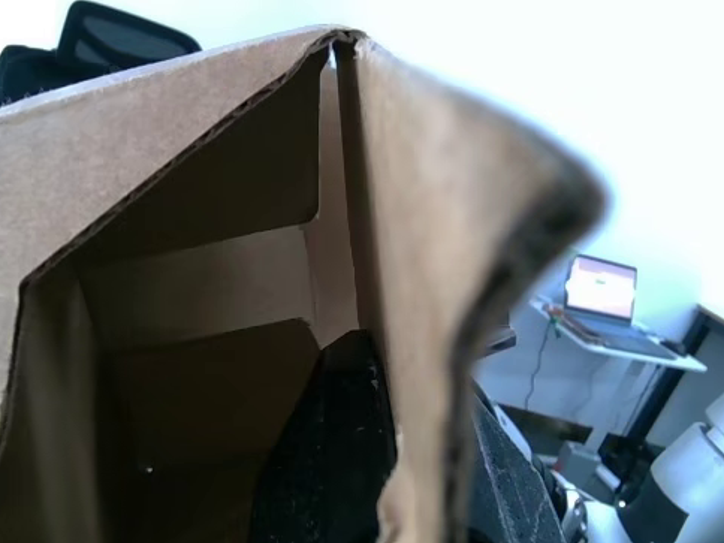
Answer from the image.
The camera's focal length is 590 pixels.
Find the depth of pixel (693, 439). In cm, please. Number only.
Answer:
36.2
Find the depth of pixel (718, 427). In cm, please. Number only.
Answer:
35.7
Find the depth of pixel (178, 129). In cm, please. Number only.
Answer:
6.0
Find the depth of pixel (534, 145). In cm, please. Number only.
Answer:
7.4
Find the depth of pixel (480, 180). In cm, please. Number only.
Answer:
7.5
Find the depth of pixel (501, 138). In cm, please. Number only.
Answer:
7.6
